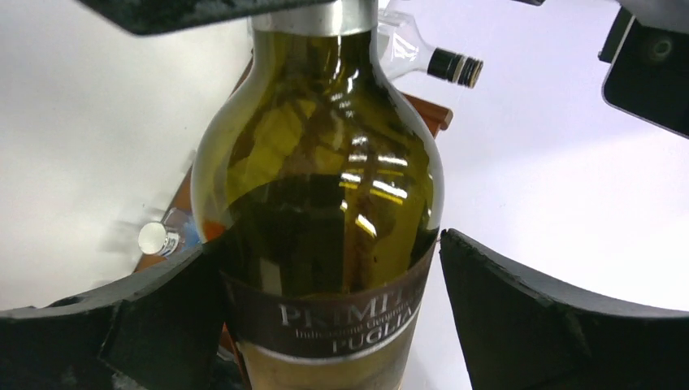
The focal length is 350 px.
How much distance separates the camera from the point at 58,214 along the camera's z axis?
12.46 inches

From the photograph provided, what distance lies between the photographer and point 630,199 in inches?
24.21

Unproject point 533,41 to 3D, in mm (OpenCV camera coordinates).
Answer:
(395, -321, 724)

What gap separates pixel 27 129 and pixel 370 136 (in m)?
0.310

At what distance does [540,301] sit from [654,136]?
778mm

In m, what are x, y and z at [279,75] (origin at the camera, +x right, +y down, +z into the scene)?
(-0.014, -0.027, 0.079)

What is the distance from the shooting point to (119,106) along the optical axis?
32.6 centimetres

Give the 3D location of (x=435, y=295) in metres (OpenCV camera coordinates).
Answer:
(0.168, 0.179, 0.634)

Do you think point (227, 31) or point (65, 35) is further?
point (227, 31)

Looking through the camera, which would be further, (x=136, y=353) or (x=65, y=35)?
(x=65, y=35)

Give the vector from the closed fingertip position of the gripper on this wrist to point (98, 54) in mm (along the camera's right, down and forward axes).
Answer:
(-203, -136, 142)

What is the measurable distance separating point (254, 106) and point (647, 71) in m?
0.130

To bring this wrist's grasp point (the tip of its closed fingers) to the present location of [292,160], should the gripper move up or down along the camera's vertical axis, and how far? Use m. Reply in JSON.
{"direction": "up", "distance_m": 0.025}

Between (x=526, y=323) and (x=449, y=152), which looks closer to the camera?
(x=526, y=323)

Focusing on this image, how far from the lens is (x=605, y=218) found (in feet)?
2.018

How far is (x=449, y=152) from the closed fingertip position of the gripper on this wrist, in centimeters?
59.5

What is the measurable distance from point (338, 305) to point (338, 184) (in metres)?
0.035

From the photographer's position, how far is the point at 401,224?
95 mm

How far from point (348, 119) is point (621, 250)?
0.711 m

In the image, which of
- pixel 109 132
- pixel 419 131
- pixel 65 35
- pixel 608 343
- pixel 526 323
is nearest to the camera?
pixel 608 343

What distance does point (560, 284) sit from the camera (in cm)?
8.8

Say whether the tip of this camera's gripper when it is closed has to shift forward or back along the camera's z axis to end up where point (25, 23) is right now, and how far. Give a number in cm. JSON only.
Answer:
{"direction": "forward", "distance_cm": 9.3}

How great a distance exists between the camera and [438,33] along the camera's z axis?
0.765 meters

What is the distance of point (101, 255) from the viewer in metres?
0.376

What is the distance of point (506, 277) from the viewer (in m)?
0.091

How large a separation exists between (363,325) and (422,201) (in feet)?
0.131

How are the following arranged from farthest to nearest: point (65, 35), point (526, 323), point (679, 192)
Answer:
point (679, 192) → point (65, 35) → point (526, 323)
